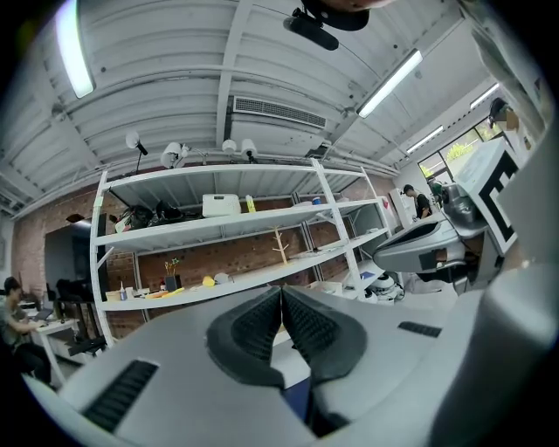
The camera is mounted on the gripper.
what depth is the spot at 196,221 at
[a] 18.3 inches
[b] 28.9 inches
[b] 28.9 inches

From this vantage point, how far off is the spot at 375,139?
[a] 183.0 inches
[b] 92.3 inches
[b] 92.3 inches

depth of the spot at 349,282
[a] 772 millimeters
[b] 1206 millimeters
[b] 1206 millimeters

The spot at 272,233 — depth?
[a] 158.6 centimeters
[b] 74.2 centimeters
[a] 158.6 centimeters

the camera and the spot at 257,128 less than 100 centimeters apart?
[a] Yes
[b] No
[b] No

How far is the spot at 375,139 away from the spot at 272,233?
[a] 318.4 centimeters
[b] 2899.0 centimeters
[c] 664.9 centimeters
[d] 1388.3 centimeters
[a] 318.4 centimeters

